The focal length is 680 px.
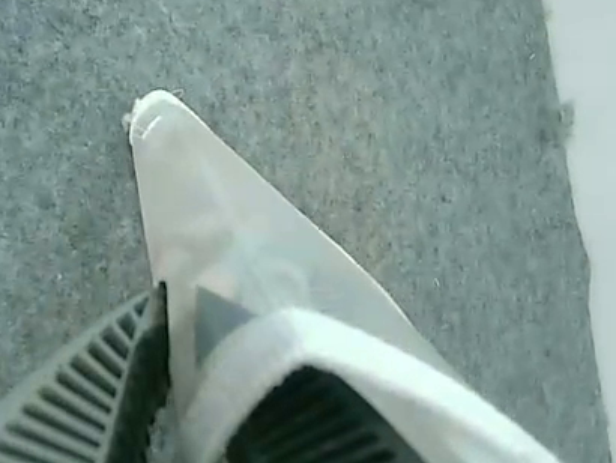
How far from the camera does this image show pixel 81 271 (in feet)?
0.807

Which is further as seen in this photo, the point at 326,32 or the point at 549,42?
the point at 549,42

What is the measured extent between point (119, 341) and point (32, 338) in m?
0.138

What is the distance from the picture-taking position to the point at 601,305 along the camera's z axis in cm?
45.1

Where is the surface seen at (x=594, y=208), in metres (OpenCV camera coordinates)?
(0.181, -0.015, 0.452)

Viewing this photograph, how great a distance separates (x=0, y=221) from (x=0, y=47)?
63 mm

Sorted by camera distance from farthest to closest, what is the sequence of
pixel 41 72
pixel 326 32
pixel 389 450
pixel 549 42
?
pixel 549 42 > pixel 326 32 > pixel 41 72 > pixel 389 450

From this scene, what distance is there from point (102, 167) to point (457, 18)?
22.4 cm

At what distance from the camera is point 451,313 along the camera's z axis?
36.3 centimetres

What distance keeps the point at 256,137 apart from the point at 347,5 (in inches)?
3.49

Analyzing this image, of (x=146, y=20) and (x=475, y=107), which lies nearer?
(x=146, y=20)

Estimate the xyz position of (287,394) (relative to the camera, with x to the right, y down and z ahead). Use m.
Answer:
(-0.003, 0.024, 0.101)

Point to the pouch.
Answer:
(194,209)

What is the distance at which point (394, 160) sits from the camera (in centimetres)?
34.7

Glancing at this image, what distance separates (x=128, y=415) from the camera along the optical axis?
0.098 meters

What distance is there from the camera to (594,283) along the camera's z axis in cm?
45.2

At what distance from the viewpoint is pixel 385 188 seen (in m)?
0.341

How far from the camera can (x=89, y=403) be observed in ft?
0.314
